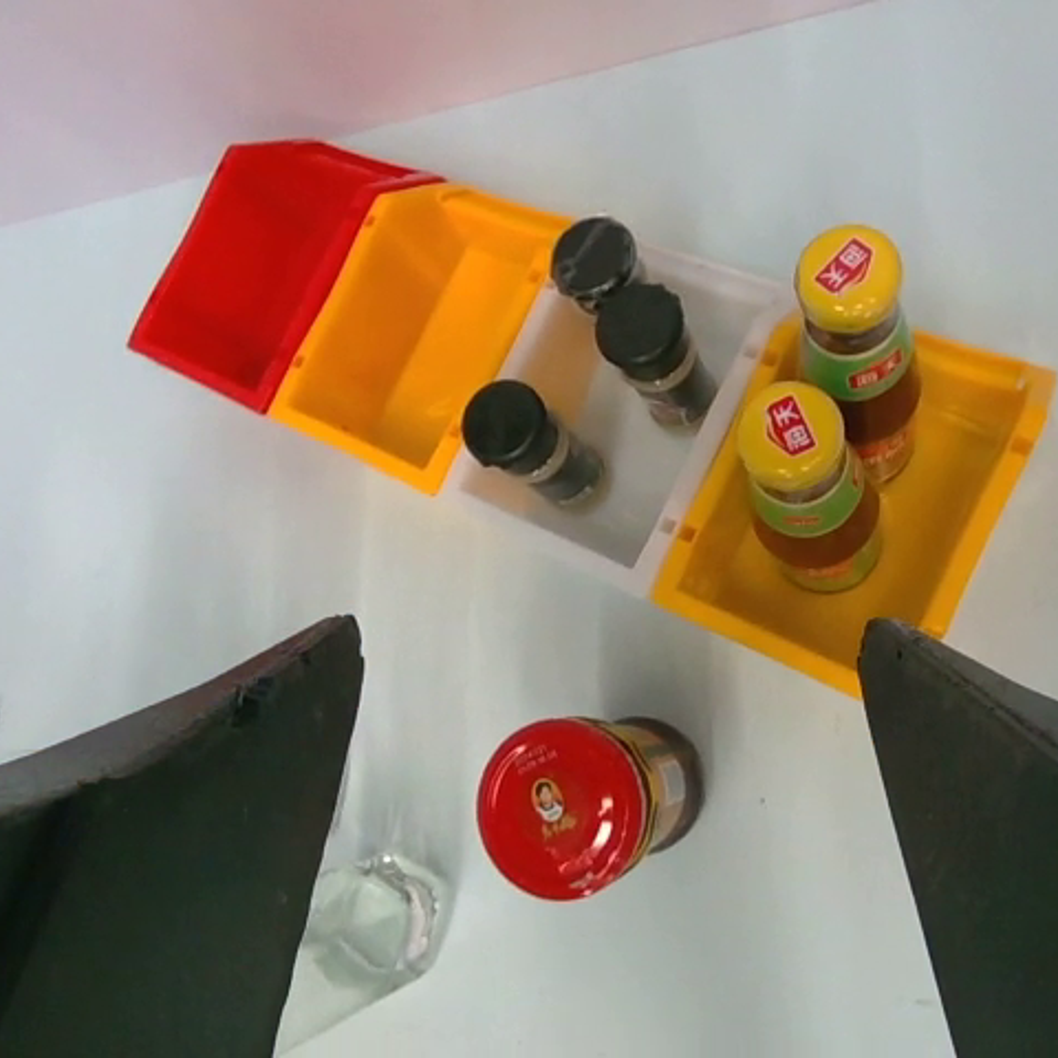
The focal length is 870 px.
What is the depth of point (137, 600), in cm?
56.6
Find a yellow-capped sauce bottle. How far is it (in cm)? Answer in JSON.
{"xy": [858, 347], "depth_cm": 29.0}
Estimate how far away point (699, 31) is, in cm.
51.7
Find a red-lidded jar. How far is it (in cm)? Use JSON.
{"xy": [585, 794], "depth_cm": 31.6}
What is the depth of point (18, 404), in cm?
63.7
